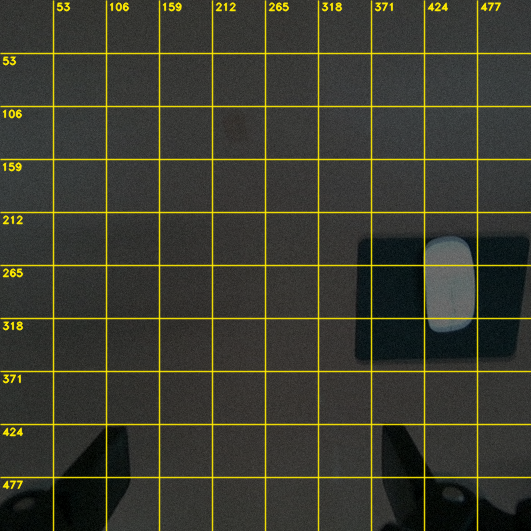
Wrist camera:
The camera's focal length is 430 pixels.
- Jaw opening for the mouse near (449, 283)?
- 2.4 inches.
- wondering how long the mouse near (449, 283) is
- 4.5 inches.
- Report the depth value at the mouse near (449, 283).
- 19.7 inches.
